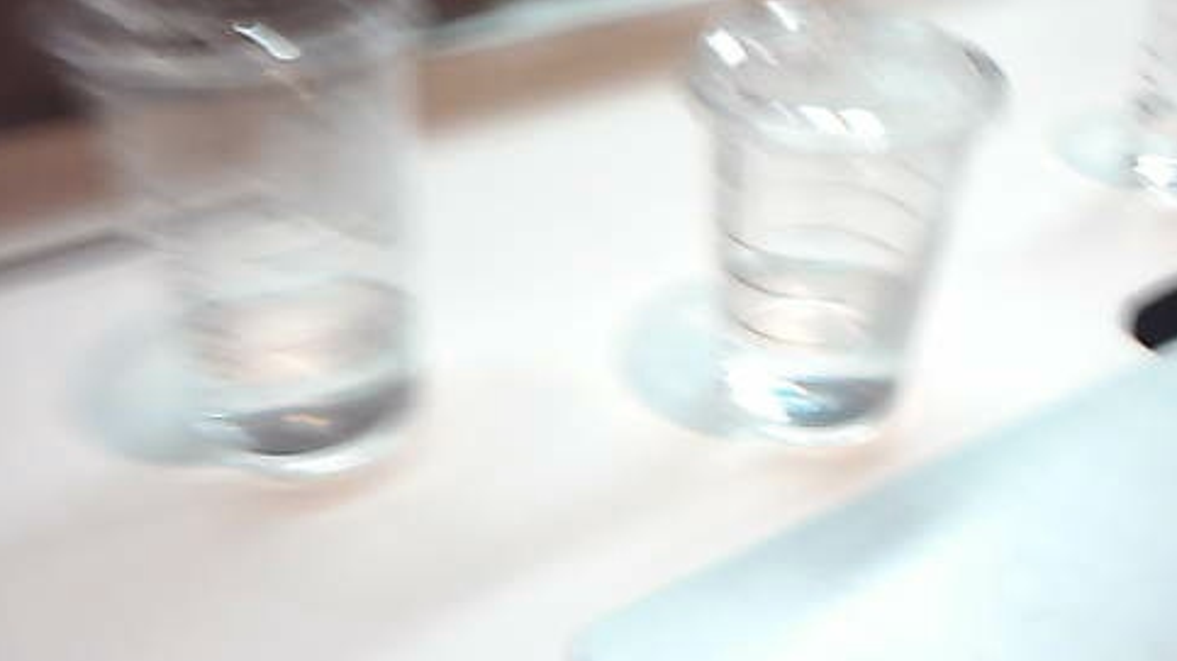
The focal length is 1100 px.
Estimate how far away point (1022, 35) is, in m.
0.73
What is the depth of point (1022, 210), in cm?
52.7
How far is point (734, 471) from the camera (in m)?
0.37
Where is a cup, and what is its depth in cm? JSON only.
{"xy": [844, 115], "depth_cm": 31.8}
